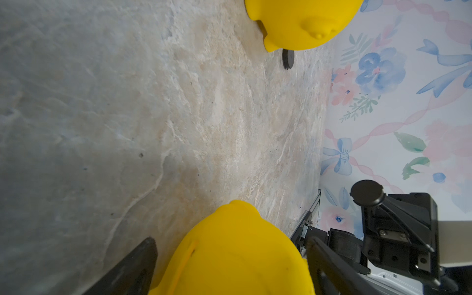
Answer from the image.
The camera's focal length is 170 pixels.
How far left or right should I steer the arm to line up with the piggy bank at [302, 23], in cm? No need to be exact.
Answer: Right by 6 cm.
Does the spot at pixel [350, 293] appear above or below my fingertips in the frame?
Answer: Below.
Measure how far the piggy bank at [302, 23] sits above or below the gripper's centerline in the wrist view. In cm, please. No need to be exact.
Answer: Up by 12 cm.
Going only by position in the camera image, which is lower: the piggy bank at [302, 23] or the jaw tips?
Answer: The jaw tips.
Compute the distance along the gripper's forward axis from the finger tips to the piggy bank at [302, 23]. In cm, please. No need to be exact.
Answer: 12 cm.
